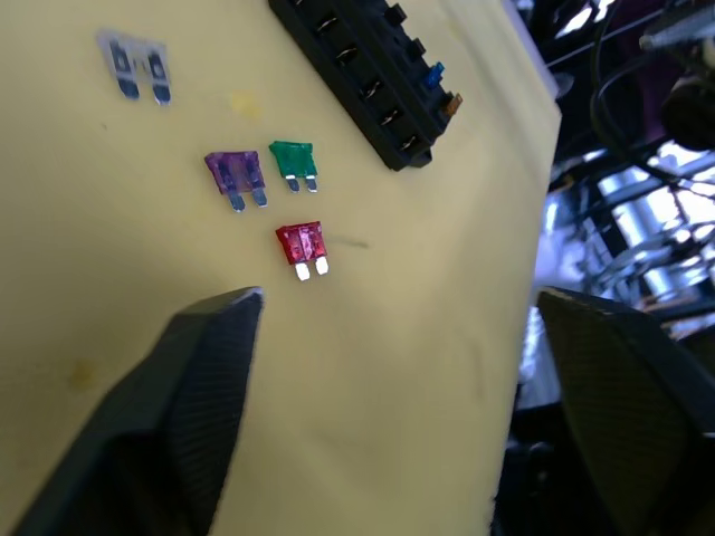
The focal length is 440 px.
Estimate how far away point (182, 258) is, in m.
0.12
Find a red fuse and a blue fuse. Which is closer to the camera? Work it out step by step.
Red fuse: pixel (302, 240), depth ≈ 15.4 cm
Blue fuse: pixel (432, 78), depth ≈ 21.5 cm
Compare the depths: 15.4 < 21.5
Closer: red fuse
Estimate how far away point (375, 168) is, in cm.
21.5
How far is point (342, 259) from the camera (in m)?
0.17
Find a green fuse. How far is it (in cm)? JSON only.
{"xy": [294, 156], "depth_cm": 16.9}
